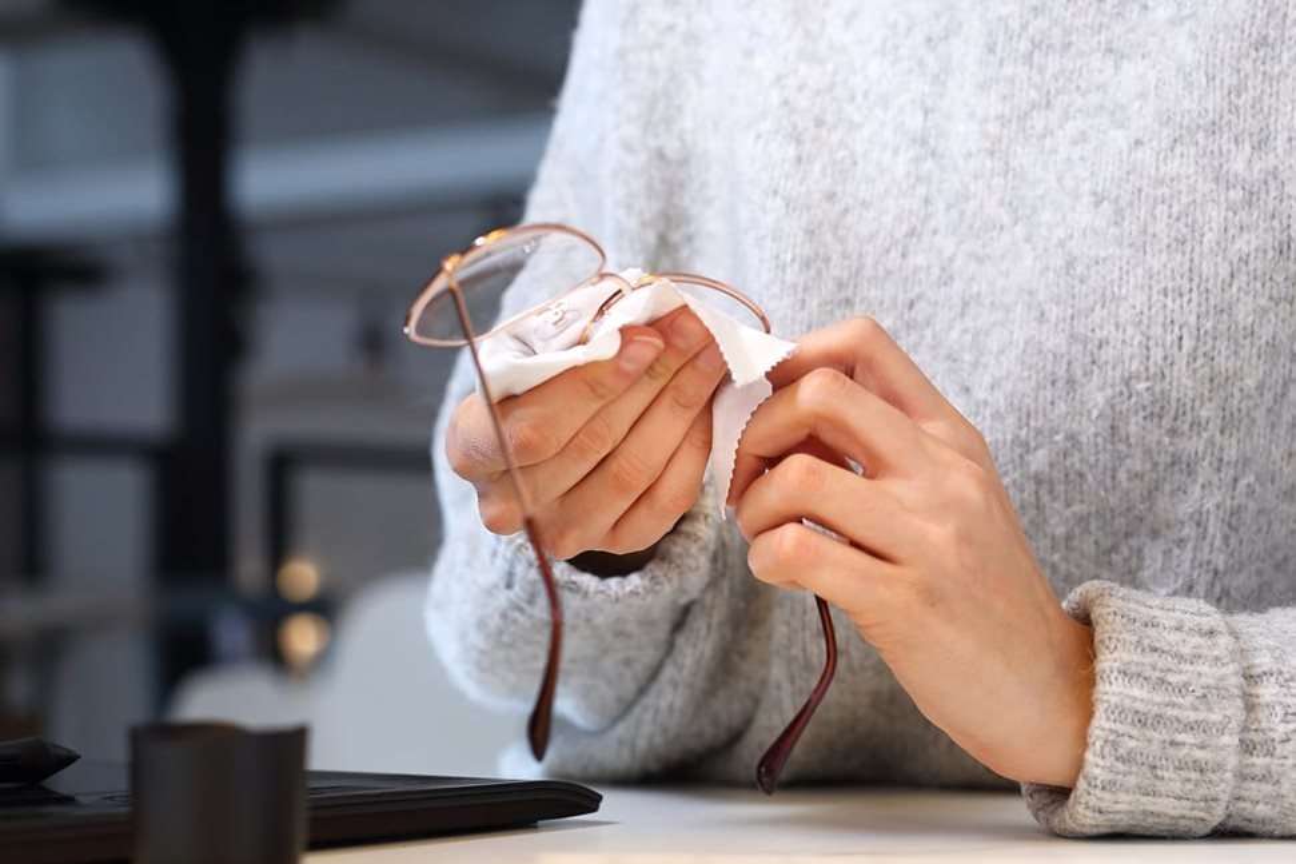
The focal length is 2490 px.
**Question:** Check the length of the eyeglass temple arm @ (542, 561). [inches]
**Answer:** 5.2

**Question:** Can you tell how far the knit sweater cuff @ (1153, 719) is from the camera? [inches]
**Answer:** 27.3

